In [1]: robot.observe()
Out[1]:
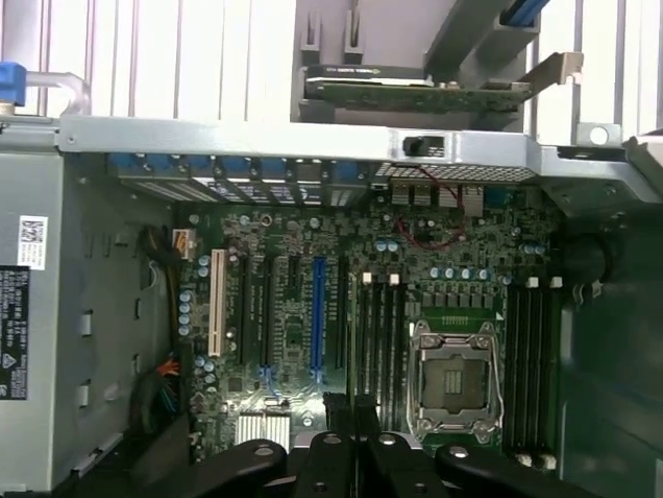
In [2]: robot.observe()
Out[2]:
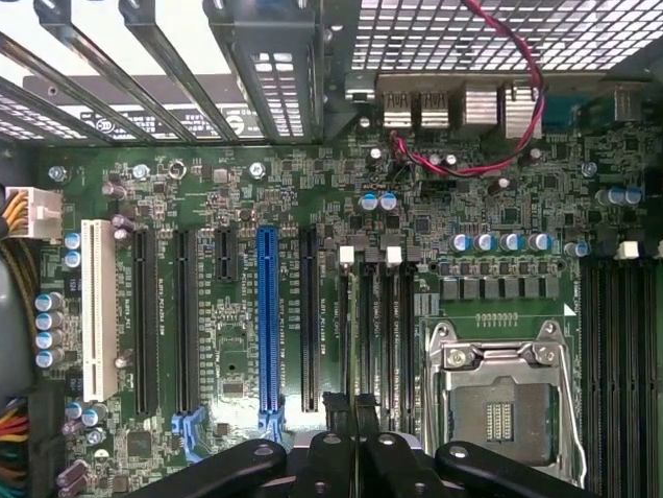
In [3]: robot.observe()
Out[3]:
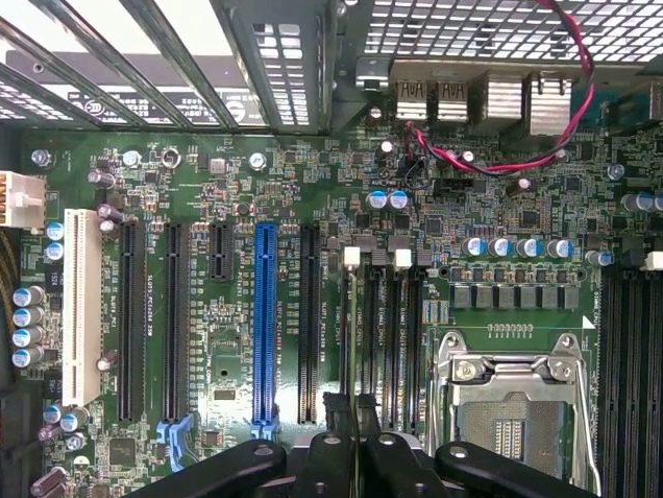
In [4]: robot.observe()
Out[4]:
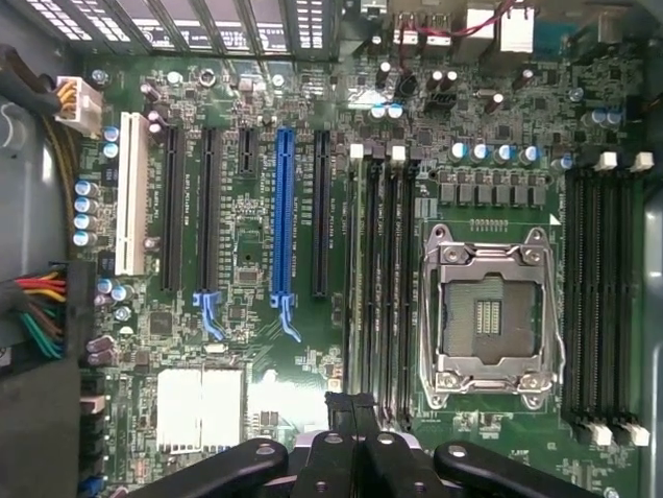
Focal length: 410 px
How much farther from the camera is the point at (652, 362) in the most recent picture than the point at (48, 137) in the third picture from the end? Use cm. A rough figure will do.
4 centimeters
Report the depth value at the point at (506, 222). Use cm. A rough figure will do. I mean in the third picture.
~19 centimeters
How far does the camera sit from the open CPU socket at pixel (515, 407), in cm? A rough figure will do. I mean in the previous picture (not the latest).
~19 centimeters
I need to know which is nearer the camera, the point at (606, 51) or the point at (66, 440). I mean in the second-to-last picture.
The point at (606, 51)
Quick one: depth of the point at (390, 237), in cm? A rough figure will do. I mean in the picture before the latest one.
~19 centimeters
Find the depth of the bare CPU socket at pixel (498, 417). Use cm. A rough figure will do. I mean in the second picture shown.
~21 centimeters
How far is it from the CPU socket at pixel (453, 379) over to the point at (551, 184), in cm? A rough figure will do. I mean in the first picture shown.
~17 centimeters
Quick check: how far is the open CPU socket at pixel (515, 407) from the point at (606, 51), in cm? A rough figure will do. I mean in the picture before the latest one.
~15 centimeters
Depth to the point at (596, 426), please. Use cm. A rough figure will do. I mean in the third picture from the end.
~21 centimeters
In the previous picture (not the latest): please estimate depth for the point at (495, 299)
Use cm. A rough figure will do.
~19 centimeters
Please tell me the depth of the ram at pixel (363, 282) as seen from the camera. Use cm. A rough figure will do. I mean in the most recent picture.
~23 centimeters
